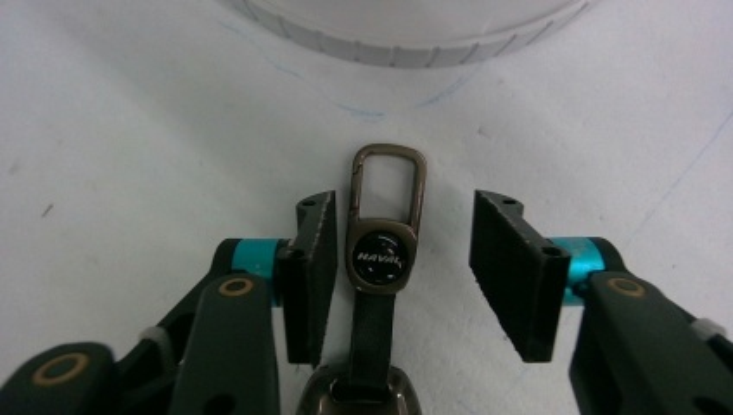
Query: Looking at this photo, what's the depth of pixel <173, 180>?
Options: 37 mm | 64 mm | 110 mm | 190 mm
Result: 110 mm
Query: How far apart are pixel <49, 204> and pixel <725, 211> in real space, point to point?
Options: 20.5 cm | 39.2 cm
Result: 20.5 cm
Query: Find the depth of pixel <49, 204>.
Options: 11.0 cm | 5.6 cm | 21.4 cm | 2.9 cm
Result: 11.0 cm
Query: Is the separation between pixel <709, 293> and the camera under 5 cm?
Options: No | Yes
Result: No
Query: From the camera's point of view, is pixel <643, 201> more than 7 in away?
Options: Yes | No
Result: No
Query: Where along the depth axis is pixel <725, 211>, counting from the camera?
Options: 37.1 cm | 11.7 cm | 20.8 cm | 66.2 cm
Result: 11.7 cm
